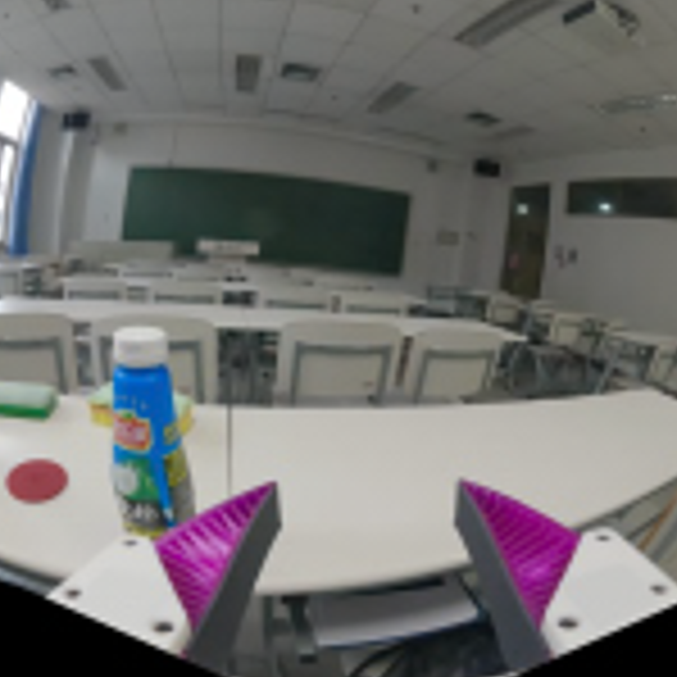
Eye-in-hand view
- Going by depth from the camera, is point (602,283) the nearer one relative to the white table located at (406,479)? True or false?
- False
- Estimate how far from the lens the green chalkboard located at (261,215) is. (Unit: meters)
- 6.219 m
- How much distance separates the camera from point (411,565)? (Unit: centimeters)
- 34.0 cm
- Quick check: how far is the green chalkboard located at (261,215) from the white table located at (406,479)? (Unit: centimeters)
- 627.2 cm
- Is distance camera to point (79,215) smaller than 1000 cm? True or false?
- True
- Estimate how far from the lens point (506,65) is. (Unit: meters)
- 2.838 m
